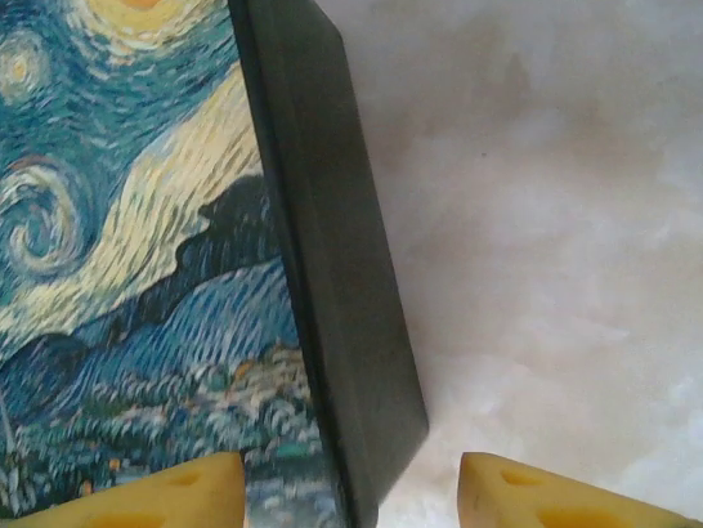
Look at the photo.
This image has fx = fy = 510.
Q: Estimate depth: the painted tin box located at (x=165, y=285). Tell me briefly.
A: 125 millimeters, roughly.
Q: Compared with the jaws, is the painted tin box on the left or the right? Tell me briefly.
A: Left, that's it.
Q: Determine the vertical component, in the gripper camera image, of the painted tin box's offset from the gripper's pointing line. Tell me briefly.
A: Looks like 18 millimeters up.
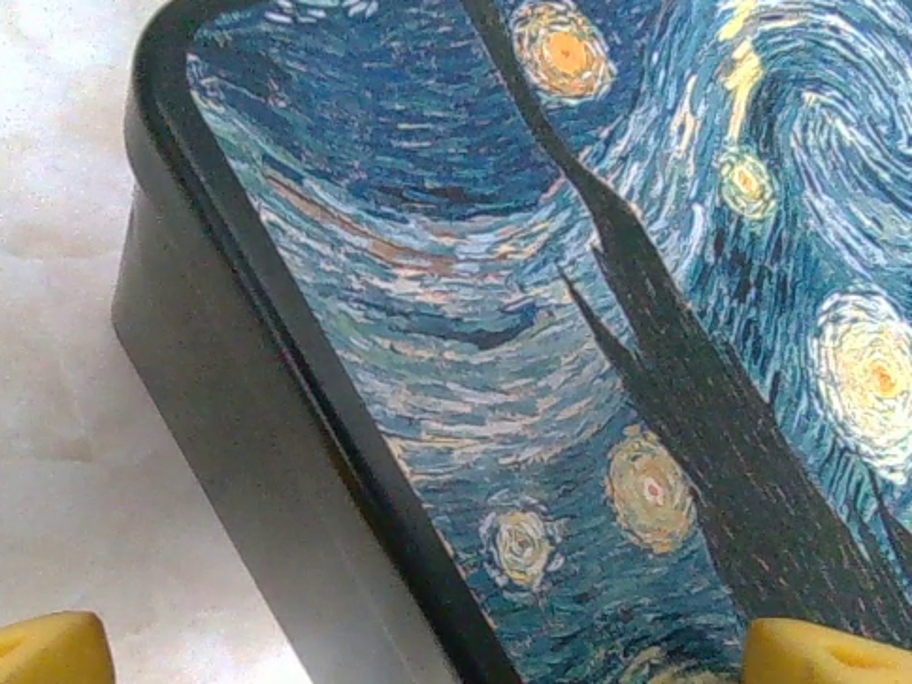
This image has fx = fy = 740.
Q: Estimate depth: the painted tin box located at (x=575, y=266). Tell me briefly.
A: 102 millimeters, roughly.
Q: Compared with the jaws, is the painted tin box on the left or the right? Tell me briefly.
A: Right, that's it.
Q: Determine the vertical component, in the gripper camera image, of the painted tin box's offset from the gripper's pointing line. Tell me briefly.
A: Looks like 42 millimeters up.
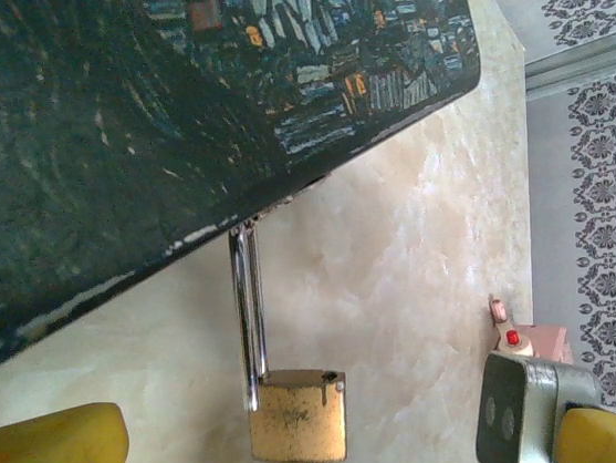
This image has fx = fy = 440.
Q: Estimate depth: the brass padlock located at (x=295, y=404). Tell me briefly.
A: 130 millimeters, roughly.
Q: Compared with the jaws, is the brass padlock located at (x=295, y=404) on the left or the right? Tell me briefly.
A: Left, that's it.
